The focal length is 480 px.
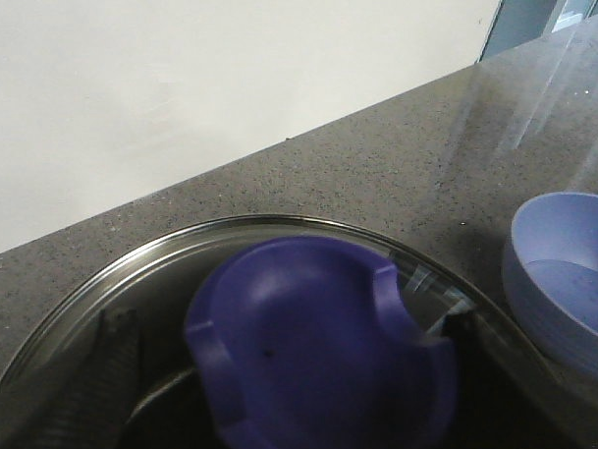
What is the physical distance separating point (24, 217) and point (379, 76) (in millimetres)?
392

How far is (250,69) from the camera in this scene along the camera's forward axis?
16.18 inches

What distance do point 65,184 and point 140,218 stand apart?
6.6 centimetres

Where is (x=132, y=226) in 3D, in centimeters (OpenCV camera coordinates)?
(-13.5, 0.1, 39.1)

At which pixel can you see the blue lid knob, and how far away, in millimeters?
[318, 357], 116 millimeters

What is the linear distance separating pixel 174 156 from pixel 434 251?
0.768 ft

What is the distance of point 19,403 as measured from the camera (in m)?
0.073

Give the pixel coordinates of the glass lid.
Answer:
[128, 277]

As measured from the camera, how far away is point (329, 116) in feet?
1.748

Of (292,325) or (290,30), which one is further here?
(290,30)

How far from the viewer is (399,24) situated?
20.48 inches

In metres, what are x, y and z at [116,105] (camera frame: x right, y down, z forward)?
(-0.129, -0.084, 0.341)

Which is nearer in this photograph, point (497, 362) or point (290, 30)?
point (497, 362)

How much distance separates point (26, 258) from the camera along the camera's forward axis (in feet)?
1.160

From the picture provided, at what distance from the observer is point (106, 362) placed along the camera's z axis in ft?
0.293

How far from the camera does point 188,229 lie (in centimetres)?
19.8

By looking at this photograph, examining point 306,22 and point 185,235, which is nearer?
point 185,235

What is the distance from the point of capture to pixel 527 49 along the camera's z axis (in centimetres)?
76.1

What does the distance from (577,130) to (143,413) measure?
602 millimetres
